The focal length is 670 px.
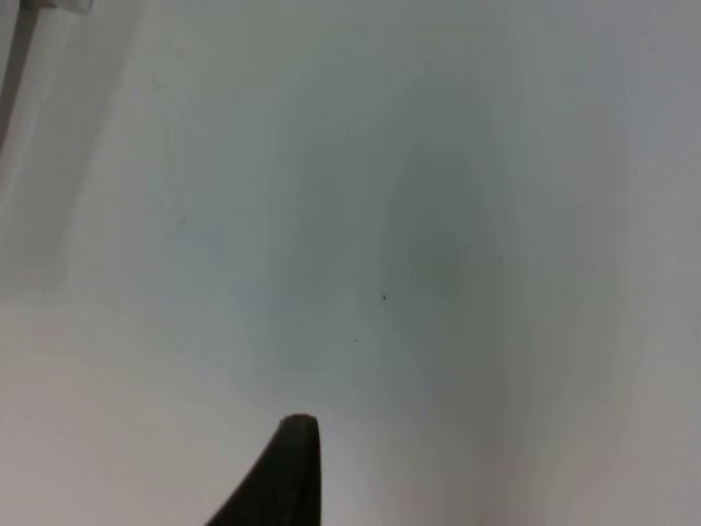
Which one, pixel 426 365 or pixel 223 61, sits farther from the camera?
pixel 223 61

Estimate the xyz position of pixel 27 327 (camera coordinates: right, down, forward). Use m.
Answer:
(-0.165, 0.023, 0.346)

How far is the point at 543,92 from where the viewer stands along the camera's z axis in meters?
0.36

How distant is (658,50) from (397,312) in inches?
7.83

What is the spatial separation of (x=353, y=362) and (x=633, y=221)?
0.527 ft

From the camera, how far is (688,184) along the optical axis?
0.35 m

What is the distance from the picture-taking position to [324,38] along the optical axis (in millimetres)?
367

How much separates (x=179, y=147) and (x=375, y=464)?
0.20 m

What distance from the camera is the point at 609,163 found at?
350 millimetres

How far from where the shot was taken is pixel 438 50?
0.36 m

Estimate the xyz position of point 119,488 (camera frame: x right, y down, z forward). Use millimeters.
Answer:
(-112, 101, 330)

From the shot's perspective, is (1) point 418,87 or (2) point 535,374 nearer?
(2) point 535,374

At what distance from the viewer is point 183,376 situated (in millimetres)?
339

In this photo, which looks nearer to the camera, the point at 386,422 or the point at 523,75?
the point at 386,422

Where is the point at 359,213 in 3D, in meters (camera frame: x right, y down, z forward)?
(0.006, -0.036, 0.350)

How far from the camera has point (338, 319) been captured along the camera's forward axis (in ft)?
1.12

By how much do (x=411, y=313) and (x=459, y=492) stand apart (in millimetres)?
90

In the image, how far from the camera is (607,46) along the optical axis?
361 millimetres

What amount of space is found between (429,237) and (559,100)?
10.1 cm

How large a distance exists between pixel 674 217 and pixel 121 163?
0.951 ft

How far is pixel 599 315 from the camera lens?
0.34 m
